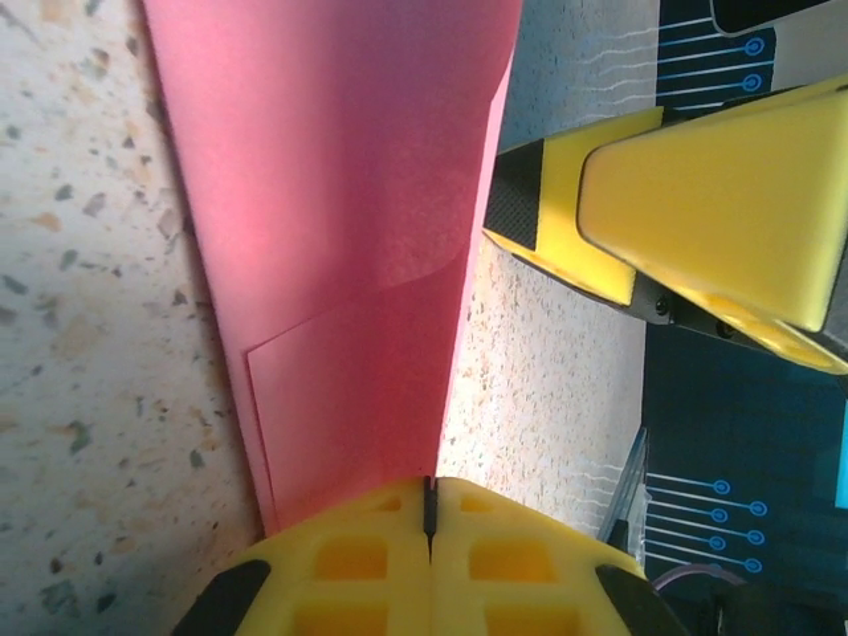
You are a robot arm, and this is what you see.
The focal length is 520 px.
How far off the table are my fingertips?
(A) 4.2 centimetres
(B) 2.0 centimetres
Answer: (B) 2.0 centimetres
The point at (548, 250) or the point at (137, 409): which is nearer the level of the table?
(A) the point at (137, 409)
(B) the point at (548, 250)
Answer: (A) the point at (137, 409)
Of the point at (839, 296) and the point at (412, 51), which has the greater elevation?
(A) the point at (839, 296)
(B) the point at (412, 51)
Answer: (A) the point at (839, 296)
